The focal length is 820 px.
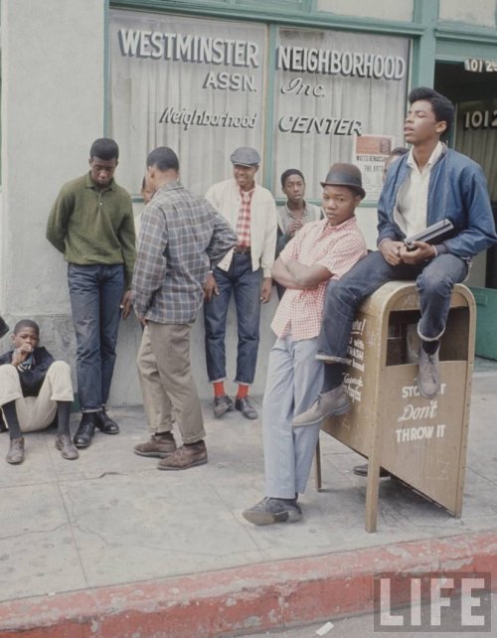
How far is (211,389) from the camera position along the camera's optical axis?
689 centimetres

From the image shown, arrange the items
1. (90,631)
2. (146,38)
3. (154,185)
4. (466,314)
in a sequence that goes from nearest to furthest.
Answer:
1. (90,631)
2. (466,314)
3. (154,185)
4. (146,38)

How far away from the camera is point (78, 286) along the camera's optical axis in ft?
19.5

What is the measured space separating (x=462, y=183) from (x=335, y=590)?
2125mm

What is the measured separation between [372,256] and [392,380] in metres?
0.66

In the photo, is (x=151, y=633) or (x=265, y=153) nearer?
(x=151, y=633)

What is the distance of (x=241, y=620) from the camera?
376 centimetres

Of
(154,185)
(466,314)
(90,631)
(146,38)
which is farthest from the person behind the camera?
(146,38)

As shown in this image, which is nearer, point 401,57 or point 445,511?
point 445,511

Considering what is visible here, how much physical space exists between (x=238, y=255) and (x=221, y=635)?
335 centimetres

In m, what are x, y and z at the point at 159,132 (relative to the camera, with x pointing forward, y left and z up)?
(6.64, 0.72, 1.50)

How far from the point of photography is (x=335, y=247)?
436cm

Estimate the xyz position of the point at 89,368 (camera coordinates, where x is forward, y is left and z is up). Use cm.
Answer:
(595, 114, -35)

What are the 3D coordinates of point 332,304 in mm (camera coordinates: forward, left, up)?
(4238, -432, 74)

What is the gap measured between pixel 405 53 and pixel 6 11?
342cm

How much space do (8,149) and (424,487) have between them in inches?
148

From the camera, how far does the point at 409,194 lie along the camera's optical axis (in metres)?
4.42

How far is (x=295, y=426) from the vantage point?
4.41 meters

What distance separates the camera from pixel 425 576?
4.12 metres

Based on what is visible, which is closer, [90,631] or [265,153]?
[90,631]

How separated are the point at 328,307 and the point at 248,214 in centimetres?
242

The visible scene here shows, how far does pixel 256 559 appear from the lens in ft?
13.3

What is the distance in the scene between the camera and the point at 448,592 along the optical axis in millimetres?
4133
